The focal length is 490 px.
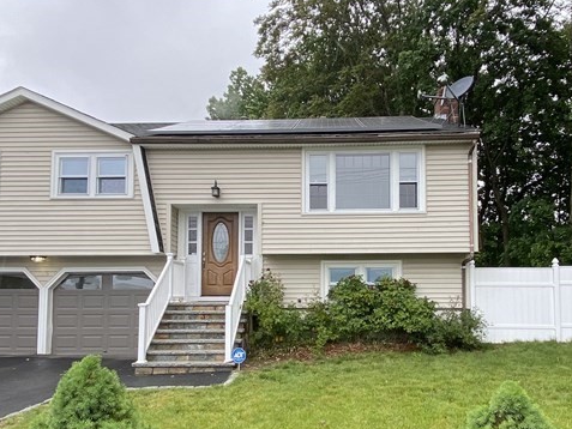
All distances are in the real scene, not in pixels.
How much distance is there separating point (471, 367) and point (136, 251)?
730 centimetres

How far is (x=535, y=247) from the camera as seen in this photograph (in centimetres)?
1640

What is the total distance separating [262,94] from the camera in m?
27.2

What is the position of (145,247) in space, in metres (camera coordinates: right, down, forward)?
(-3.03, 0.78, 10.93)

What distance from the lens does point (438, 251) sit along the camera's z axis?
1068 cm

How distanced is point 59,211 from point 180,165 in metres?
2.81

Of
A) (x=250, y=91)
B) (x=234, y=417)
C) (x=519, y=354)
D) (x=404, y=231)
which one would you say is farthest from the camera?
(x=250, y=91)

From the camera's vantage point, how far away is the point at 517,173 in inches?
782

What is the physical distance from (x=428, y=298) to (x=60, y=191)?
850 cm

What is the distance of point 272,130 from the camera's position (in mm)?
12612

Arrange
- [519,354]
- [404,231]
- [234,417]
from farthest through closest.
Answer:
[404,231] > [519,354] > [234,417]

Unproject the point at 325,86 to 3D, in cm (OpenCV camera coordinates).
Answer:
(174, -521, 2140)

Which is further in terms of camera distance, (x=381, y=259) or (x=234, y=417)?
(x=381, y=259)

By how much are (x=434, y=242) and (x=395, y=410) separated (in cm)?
598

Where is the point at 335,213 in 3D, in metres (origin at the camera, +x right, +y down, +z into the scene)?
(1.14, 0.04, 11.17)

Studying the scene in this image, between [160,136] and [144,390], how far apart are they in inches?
252

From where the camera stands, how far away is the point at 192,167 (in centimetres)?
1169

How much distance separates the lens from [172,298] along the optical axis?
10630 mm

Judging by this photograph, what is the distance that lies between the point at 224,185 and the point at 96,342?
4636 millimetres

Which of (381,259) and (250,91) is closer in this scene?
(381,259)

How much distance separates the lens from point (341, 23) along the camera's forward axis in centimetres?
2160

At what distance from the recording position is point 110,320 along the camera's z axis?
1125 centimetres
